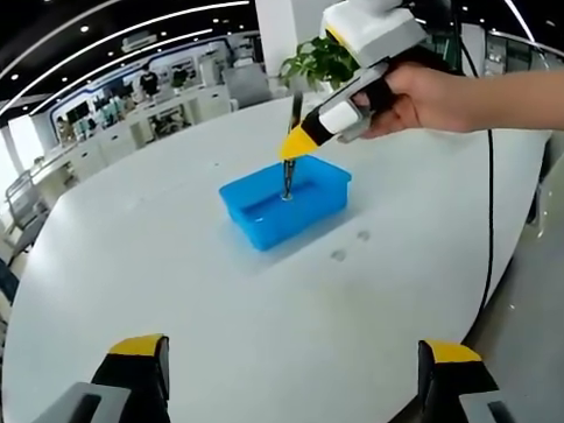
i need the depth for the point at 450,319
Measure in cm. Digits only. 19.3
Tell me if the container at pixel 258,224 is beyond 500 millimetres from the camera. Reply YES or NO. NO
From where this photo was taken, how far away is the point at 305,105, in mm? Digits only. 945
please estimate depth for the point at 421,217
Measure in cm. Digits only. 32.4
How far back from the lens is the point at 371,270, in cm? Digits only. 26.9
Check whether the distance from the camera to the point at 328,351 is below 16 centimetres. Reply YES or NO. NO
